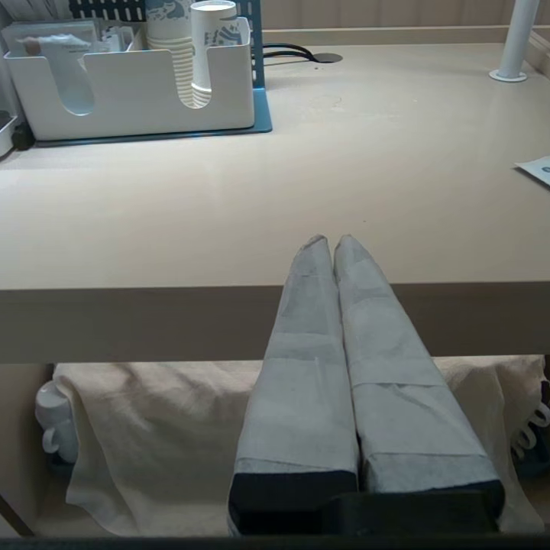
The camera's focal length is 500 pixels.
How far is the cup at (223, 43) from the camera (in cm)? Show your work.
True span ≈ 5.5 cm
Edges: (193, 45), (241, 43)
Apparent span = √((241 − 193)² + (45 − 43)²) = 48 px
Distance from the camera = focal length × true span / apparent span = 500 × 5.5 / 48 = 57.3 cm
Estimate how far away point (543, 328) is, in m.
0.444
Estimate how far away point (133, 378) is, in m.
0.734
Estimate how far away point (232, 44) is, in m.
0.580
